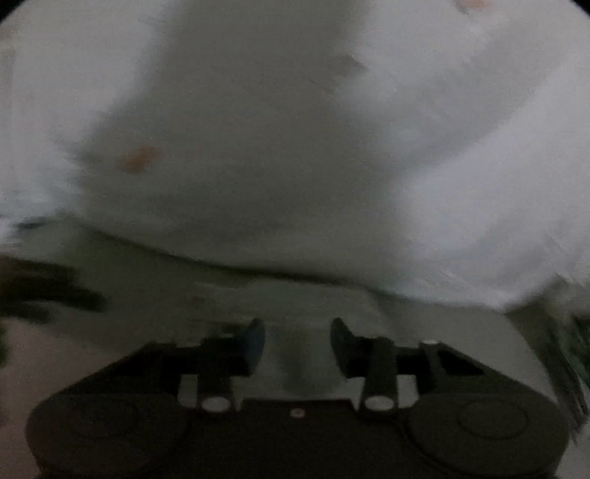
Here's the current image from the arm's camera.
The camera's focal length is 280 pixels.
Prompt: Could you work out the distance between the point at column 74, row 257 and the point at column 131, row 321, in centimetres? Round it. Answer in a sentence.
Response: Going straight from the point at column 74, row 257 to the point at column 131, row 321 covers 20 cm.

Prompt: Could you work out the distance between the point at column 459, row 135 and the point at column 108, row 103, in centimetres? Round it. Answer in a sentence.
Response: Going straight from the point at column 459, row 135 to the point at column 108, row 103 covers 48 cm.

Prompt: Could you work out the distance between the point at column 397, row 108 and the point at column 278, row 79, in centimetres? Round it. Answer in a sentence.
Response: Going straight from the point at column 397, row 108 to the point at column 278, row 79 covers 14 cm.

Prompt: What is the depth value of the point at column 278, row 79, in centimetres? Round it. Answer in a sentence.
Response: The point at column 278, row 79 lies at roughly 27 cm from the camera.

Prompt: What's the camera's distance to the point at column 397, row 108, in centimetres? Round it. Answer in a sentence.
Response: Relative to the camera, the point at column 397, row 108 sits at a depth of 28 cm.

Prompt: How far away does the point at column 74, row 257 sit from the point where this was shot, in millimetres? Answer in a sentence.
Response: The point at column 74, row 257 appears at a camera distance of 350 mm.

